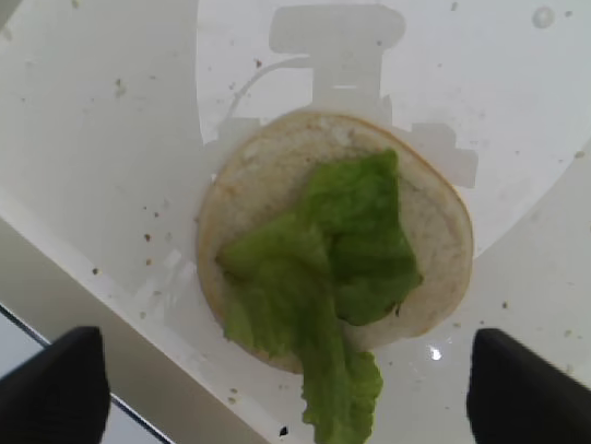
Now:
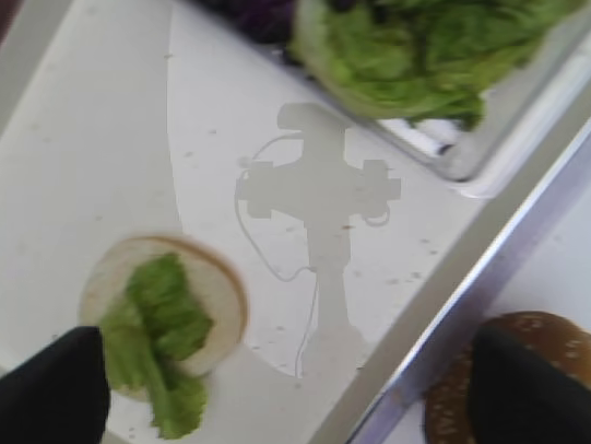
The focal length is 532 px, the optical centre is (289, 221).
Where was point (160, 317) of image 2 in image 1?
[343, 253]
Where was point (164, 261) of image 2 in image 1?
[371, 164]
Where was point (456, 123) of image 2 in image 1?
out of view
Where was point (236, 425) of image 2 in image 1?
[388, 422]
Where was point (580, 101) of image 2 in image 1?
out of view
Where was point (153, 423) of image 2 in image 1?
[307, 416]
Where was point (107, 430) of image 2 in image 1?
[198, 388]
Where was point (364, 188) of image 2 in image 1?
out of view
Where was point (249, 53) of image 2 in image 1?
out of view
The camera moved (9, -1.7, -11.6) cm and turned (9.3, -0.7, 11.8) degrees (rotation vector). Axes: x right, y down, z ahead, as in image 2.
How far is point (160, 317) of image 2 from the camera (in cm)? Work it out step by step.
Same point in image 1: (343, 253)
Lens distortion: small
Corrected for the turn = (343, 253) rotated by (-9.3, 0.7, -11.8) degrees = (365, 328)
Disparity in x = 365 - 160 = 205 px
Pixels from centre = 365 - 289 = 76 px
Depth = (focal length * move right - pixels from centre * move ahead) / disparity = (532 * 9 - 76 * (-11.6)) / 205 = (4788 - (-881.6)) / 205 = 5669.6 / 205 = 27.7 cm
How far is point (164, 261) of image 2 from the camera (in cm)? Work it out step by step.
Same point in image 1: (371, 164)
Lens distortion: small
Corrected for the turn = (371, 164) rotated by (-9.3, 0.7, -11.8) degrees = (373, 234)
Disparity in x = 373 - 164 = 209 px
Pixels from centre = 373 - 289 = 84 px
Depth = (focal length * move right - pixels from centre * move ahead) / disparity = (532 * 9 - 84 * (-11.6)) / 209 = (4788 - (-974.4)) / 209 = 5762.4 / 209 = 27.6 cm
